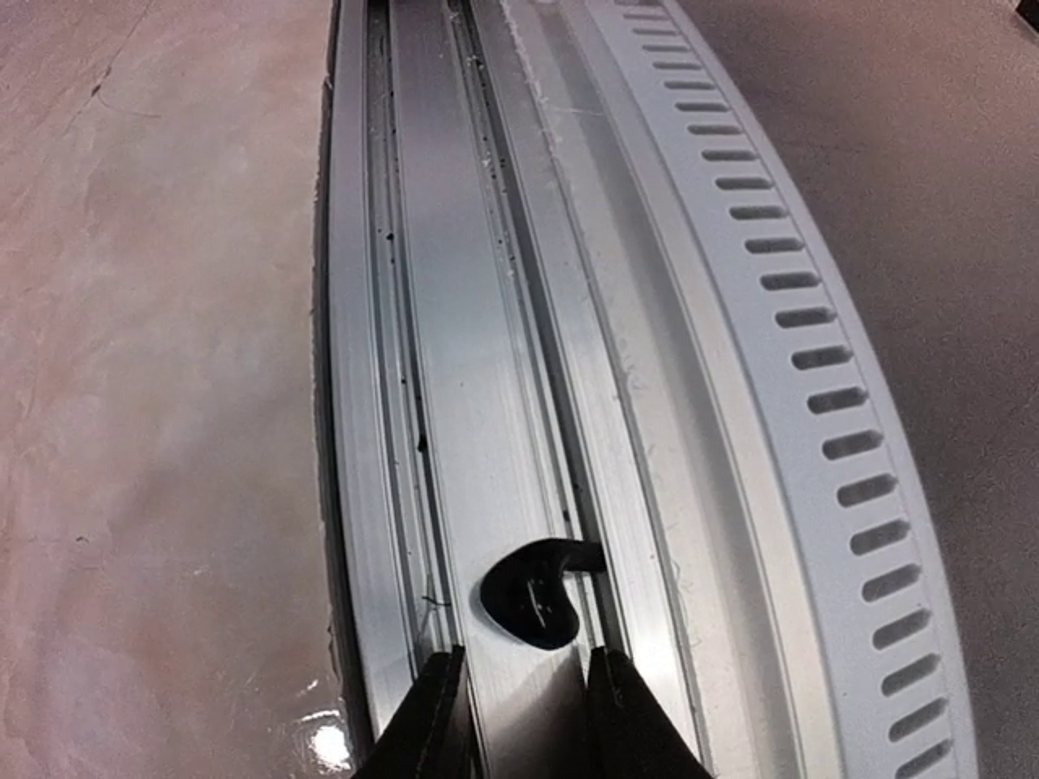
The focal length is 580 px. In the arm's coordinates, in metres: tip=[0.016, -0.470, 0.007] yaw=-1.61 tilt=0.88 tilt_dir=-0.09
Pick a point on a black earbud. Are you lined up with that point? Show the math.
Black earbud: pixel (525, 599)
Spot straight below the gripper: (528, 673)
Gap right in the picture ≈ -0.001 m
Gap up in the picture ≈ 0.014 m
Picture right, in the arm's axes = (cos(yaw), sin(yaw)) = (cos(-1.61), sin(-1.61)) = (-0.039, -0.999)
Picture up, in the arm's axes = (-sin(yaw), cos(yaw)) = (0.999, -0.039)
Move = gap right * picture right + gap up * picture up = -0.001 * (-0.039, -0.999) + 0.014 * (0.999, -0.039) = (0.014, 0.000) m
Target = tip + move = (0.016, -0.470) + (0.014, 0.000) = (0.030, -0.470) m
Distance to move = sqrt(0.014^2 + 0.000^2) = 0.014 m
Lined up (within 0.02 m)? 0.014 < 0.02, so yes
